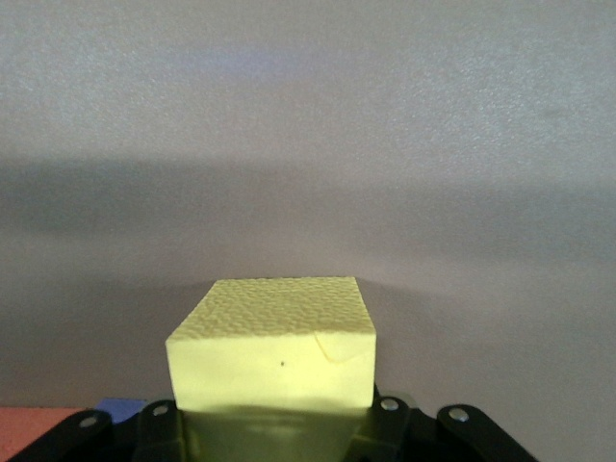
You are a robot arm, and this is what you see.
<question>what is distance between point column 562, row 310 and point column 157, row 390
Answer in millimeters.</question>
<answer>Around 191 millimeters.</answer>
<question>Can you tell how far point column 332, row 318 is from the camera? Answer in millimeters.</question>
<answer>Around 114 millimeters.</answer>
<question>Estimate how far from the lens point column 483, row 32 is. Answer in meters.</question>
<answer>Around 0.141 meters.</answer>
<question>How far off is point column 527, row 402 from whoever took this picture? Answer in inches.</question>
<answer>Around 6.9 inches.</answer>
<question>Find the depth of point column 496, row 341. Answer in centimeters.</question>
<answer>Around 16.9 centimeters.</answer>
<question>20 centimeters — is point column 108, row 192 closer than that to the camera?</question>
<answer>Yes.</answer>
